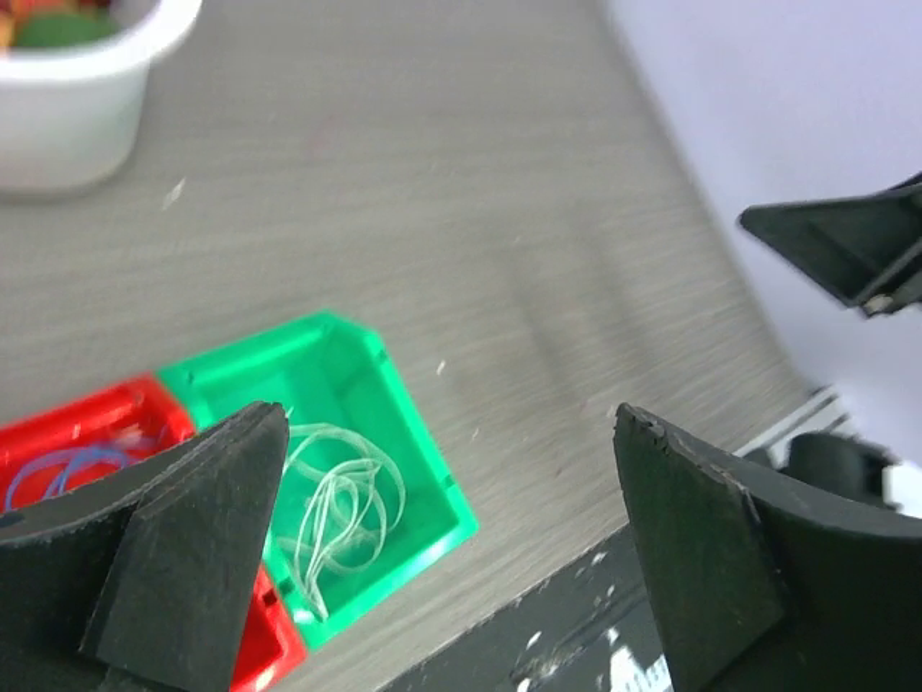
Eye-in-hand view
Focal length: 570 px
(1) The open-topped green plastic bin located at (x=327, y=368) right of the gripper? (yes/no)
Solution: No
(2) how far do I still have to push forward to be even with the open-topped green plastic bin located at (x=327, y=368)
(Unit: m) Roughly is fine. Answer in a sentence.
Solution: For the fingertips to be even with the open-topped green plastic bin located at (x=327, y=368), the arm must advance 0.17 meters.
